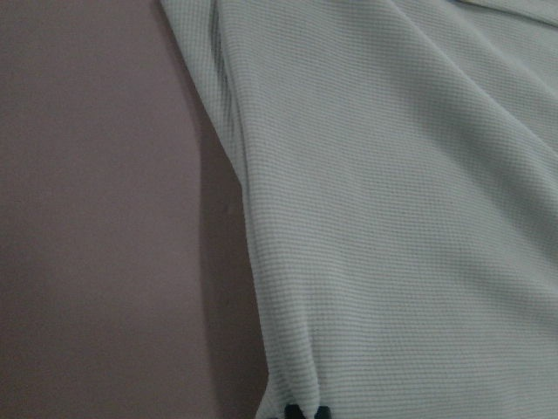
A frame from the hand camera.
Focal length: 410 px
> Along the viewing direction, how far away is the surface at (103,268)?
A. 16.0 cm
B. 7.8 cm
A
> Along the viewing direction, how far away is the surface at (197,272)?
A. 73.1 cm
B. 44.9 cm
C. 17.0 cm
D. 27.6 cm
C
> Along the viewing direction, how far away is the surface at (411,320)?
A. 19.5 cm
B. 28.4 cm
A
